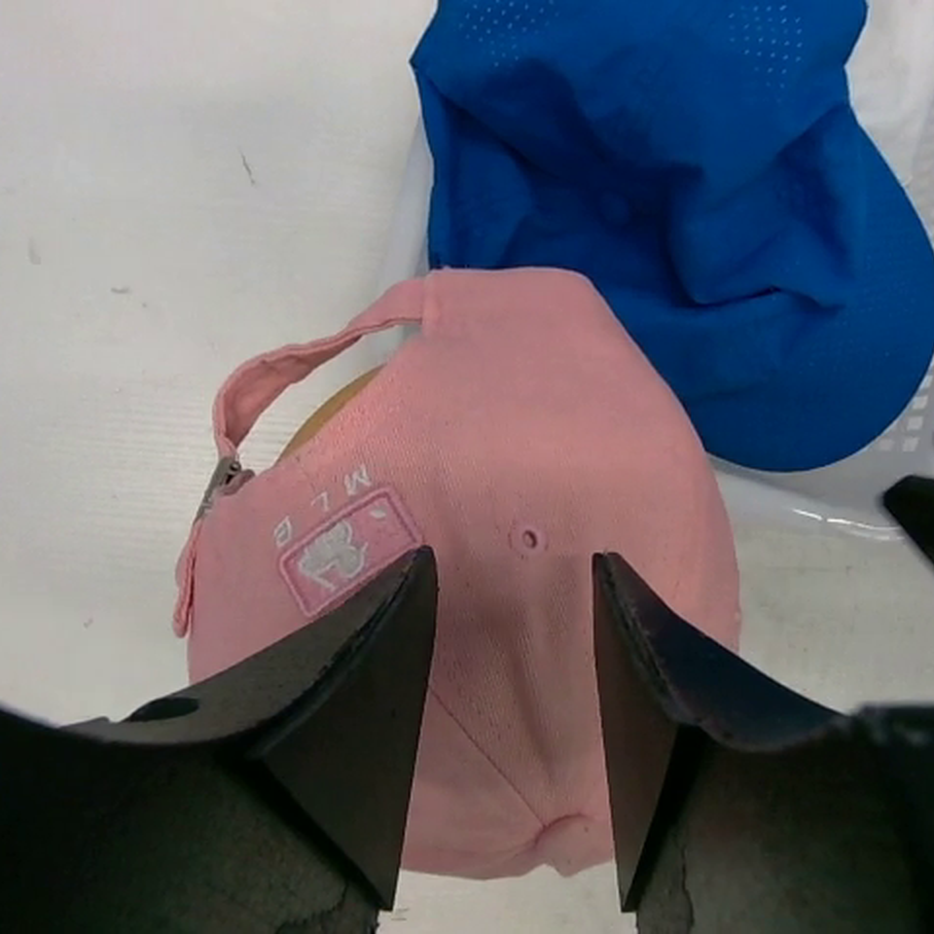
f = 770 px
If I exchange the positions of the royal blue cap at (670, 150) and the pink cap at (518, 442), which way does the royal blue cap at (670, 150) travel in this photo, right or left?
Options: right | left
-> left
Which direction, right or left, in the image should the royal blue cap at (670, 150) be carried to place it onto the pink cap at (518, 442)?
Options: left | right
-> left
If y grows downward from the top of the photo, does the royal blue cap at (670, 150) have a bigger y than the pink cap at (518, 442)?
Options: yes | no
-> no
